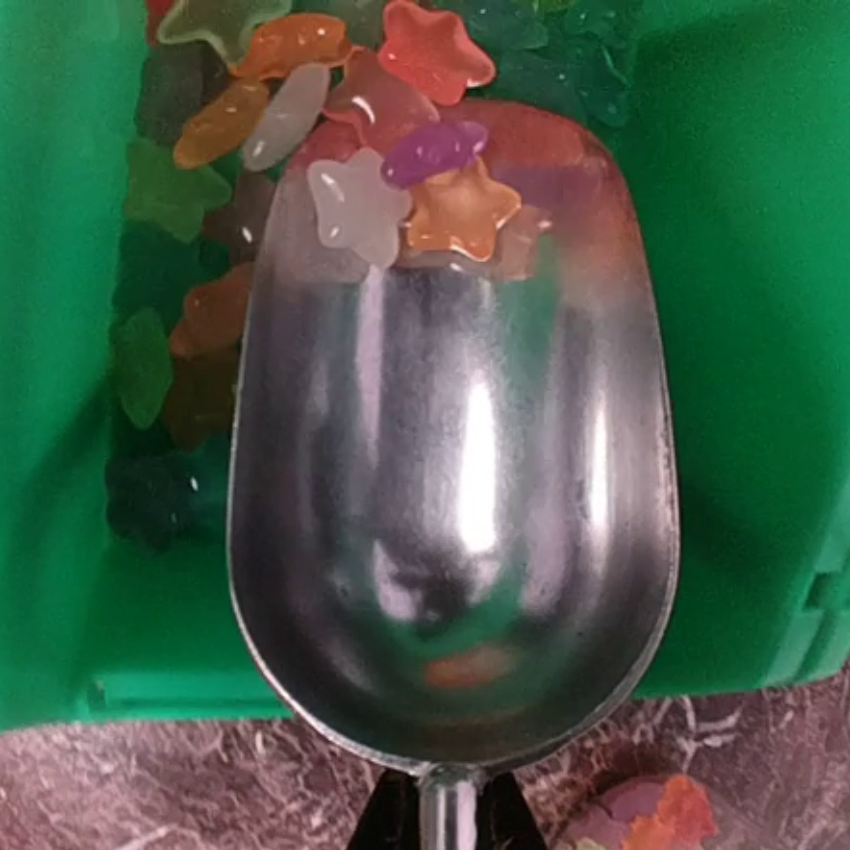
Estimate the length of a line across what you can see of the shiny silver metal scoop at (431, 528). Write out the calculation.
Actual size ≈ 5.6 cm
Endpoints: (228, 548), (674, 505)
Apparent size = √((674 - 228)² + (548 - 505)²) = 448 px
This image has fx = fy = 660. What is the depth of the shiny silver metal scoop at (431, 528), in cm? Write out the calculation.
Distance = focal length × actual size / apparent size = 660 × 5.6 / 448 = 8.2 cm
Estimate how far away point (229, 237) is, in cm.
10.5
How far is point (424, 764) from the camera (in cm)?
7.1
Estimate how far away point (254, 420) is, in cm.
8.3
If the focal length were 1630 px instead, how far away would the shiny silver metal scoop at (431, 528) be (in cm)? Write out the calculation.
Distance = focal length × actual size / apparent size = 1630 × 5.6 / 448 = 20.4 cm
